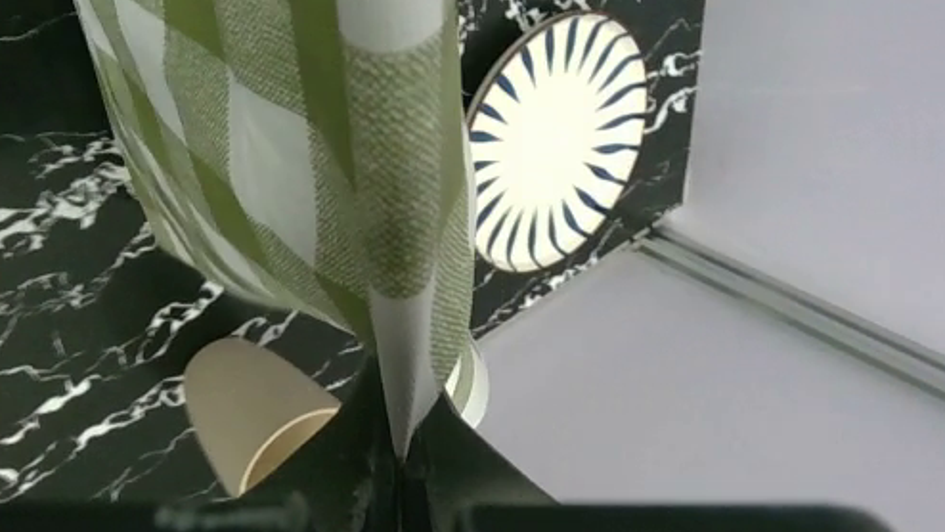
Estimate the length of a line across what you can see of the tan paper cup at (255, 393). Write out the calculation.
True size ≈ 6.6 cm
Endpoints: (199, 443), (290, 363)
Apparent size = √((290 - 199)² + (443 - 363)²) = 121 px
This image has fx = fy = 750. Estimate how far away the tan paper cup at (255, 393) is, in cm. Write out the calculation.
Depth = focal length · true size / apparent size = 750 · 6.6 / 121 = 40.9 cm
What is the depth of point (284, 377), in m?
0.425
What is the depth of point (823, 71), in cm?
58.3
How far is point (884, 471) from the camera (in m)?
0.553
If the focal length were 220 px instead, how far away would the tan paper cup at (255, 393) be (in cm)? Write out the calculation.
Depth = focal length · true size / apparent size = 220 · 6.6 / 121 = 12.0 cm
